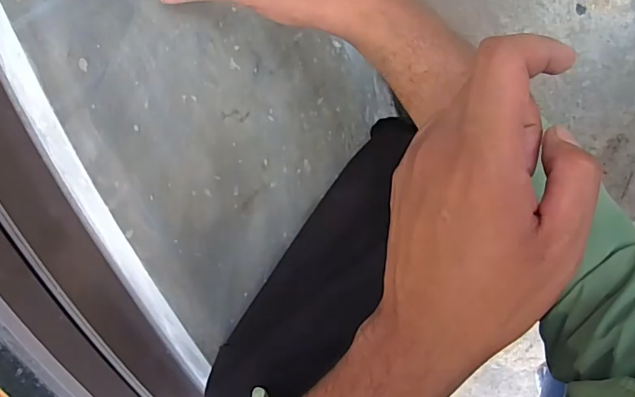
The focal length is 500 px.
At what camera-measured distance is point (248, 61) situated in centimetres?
42.1

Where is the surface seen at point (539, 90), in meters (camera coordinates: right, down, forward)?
(0.291, -0.135, 0.600)

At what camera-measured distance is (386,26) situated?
0.919 feet

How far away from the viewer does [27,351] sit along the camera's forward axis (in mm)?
295

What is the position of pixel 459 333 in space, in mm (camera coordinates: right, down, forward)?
(56, 53, 187)

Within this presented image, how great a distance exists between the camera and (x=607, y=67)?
1.753 feet

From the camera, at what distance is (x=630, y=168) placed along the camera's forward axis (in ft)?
1.992

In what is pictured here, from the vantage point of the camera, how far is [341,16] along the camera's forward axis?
28.7cm

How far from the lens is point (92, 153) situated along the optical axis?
278mm

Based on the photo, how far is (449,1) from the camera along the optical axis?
57.6 cm

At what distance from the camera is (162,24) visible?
323 millimetres
